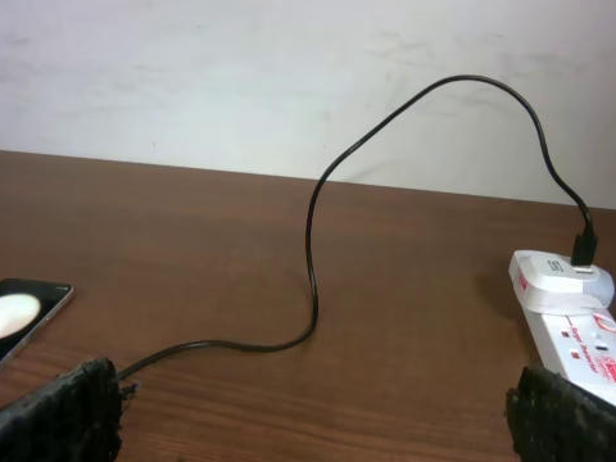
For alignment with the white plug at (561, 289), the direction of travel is right.
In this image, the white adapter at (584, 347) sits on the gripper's right.
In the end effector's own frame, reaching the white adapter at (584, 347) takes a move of 197 mm right, 137 mm down and 175 mm forward.
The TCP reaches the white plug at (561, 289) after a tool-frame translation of 191 mm right, 109 mm down and 210 mm forward.
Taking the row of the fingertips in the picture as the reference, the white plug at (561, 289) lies above it.
